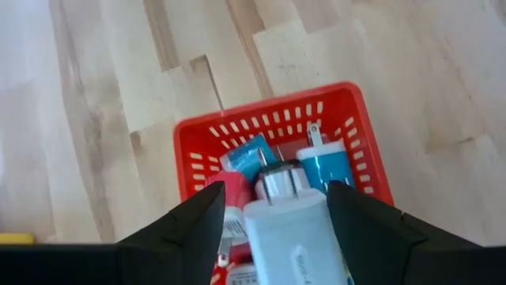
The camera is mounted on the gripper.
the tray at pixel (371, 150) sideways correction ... right 5.2 centimeters
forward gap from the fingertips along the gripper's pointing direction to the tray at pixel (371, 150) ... 3.0 centimeters
